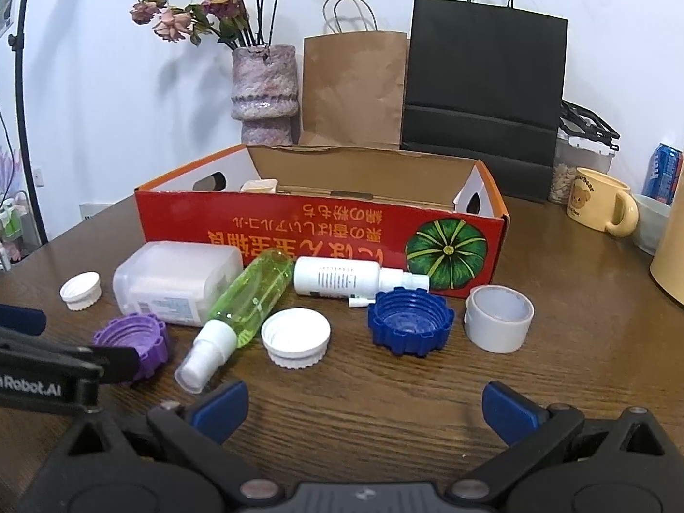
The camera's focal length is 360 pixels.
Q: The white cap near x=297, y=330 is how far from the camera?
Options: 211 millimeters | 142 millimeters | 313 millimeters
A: 211 millimeters
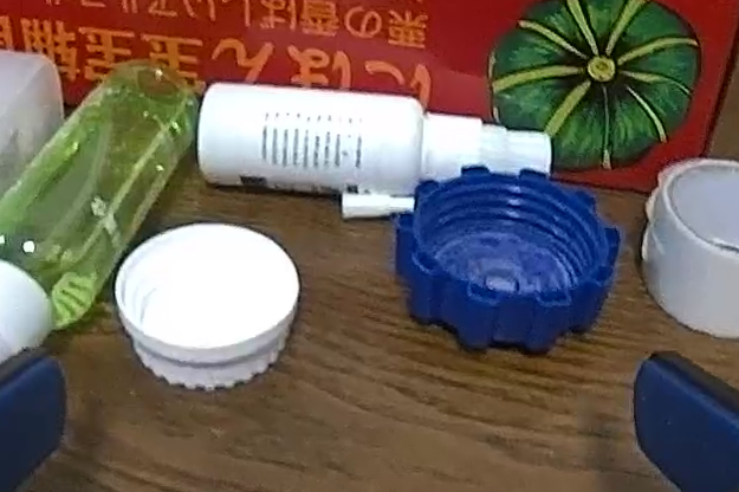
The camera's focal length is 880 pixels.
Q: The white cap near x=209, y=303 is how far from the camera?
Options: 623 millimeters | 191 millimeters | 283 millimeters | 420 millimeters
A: 191 millimeters
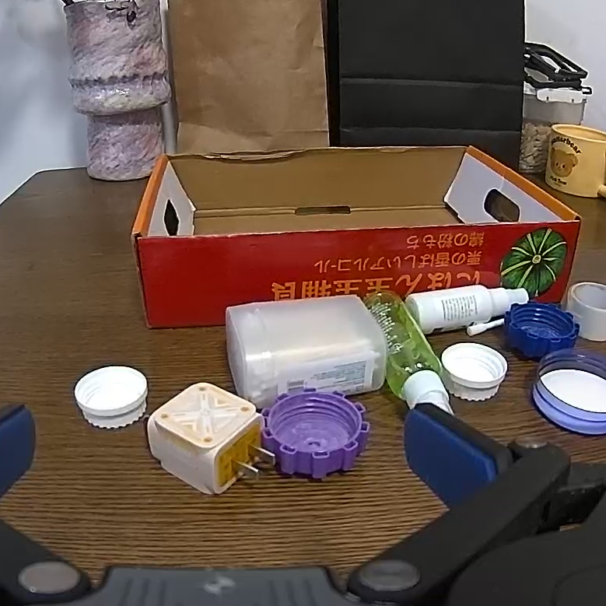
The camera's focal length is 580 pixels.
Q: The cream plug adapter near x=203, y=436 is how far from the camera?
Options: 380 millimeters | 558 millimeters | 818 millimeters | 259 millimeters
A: 259 millimeters
